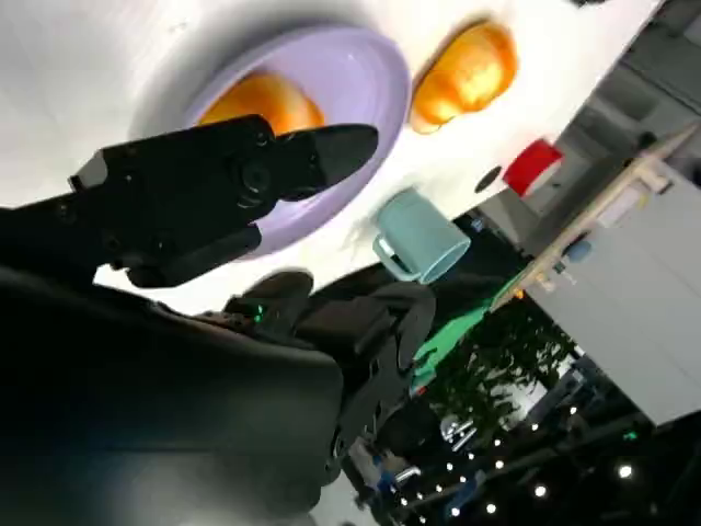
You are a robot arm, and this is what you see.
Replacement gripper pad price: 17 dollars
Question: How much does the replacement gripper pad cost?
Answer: 17 dollars

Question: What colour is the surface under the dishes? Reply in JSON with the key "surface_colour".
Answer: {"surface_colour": "white"}

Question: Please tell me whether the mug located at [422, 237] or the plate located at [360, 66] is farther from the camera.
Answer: mug

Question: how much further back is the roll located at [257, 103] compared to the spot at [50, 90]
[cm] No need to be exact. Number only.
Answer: 4

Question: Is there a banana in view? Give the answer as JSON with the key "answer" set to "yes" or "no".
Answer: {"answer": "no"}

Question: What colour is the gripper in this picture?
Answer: Black

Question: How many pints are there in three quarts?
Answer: There are six pints in three quarts.

